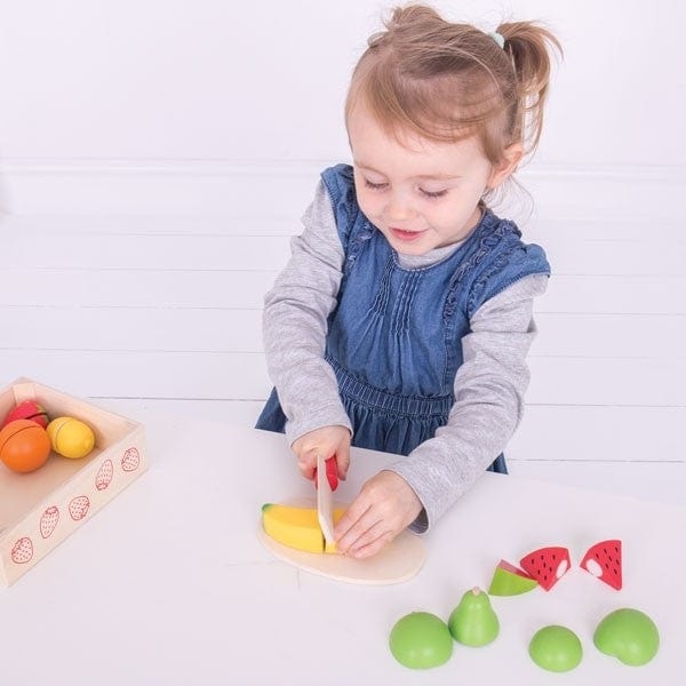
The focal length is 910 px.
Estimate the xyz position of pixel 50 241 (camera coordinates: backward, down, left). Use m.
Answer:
(-2.49, -0.28, 0.80)

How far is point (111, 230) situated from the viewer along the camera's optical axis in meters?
2.57

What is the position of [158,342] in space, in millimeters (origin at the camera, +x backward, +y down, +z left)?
(-2076, -1, 420)

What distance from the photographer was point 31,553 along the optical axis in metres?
0.77

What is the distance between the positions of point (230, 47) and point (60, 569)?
1.94 metres

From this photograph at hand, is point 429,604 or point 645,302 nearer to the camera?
point 429,604

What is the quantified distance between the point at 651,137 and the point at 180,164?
1355 mm

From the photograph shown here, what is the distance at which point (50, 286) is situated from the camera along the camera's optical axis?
2266mm

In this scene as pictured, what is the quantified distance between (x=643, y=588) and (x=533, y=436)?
1.09 metres

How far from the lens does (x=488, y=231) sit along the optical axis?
1115 millimetres

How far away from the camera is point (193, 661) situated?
0.69m

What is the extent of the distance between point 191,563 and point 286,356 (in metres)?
0.33

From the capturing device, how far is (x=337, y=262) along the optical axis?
117cm

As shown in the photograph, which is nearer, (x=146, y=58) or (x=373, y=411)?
(x=373, y=411)

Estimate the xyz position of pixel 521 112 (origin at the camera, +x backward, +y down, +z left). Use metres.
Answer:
(-1.03, -0.26, -0.20)

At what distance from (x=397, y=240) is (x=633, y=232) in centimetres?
180

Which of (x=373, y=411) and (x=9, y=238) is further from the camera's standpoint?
(x=9, y=238)

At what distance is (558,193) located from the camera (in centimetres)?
271

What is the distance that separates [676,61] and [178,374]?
63.3 inches

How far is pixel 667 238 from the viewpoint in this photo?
2631 mm

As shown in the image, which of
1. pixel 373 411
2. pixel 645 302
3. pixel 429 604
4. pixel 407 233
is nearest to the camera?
pixel 429 604

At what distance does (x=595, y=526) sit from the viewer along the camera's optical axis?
847 mm

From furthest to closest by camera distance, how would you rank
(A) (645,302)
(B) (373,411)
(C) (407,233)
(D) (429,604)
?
1. (A) (645,302)
2. (B) (373,411)
3. (C) (407,233)
4. (D) (429,604)
